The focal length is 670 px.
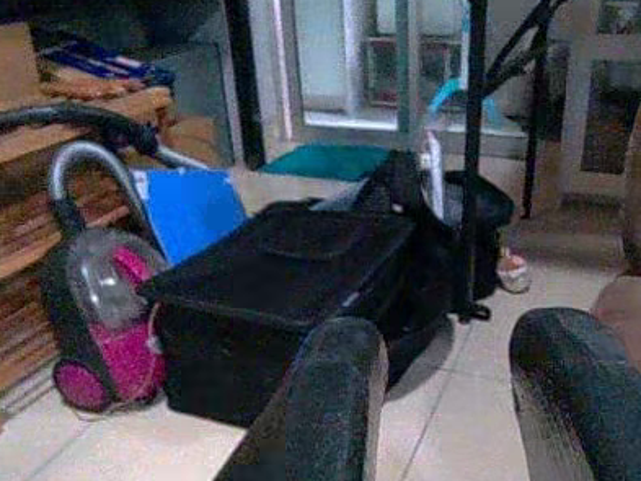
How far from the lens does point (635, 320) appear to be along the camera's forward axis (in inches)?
26.96

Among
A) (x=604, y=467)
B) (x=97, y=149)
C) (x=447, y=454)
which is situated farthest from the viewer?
(x=97, y=149)

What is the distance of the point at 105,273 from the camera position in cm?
115.1

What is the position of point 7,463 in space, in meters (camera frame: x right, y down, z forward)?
(-0.509, 0.367, 1.117)

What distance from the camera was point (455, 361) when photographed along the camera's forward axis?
1256 millimetres

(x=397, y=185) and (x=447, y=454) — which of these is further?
(x=397, y=185)

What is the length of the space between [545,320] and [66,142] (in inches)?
49.63

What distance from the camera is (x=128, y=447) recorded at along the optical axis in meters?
1.128

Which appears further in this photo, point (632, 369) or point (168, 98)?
point (168, 98)

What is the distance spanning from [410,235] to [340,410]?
3.994 ft

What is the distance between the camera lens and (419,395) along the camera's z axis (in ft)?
3.842

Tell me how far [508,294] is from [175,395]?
75.2 centimetres

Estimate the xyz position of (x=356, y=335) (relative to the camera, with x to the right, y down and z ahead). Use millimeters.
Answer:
(5, 13, 92)

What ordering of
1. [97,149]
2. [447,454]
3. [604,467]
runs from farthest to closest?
[97,149]
[447,454]
[604,467]

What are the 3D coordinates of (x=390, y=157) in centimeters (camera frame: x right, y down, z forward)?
(15.2, -17.7, 143.3)

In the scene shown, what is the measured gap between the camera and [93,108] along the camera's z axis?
1240 millimetres

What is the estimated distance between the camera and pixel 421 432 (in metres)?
1.080

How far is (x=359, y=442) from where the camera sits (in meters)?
0.067

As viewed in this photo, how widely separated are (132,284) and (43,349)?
253 mm

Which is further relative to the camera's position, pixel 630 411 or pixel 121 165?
pixel 121 165

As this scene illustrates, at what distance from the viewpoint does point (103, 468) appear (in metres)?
1.088

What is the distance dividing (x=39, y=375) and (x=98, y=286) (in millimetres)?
308
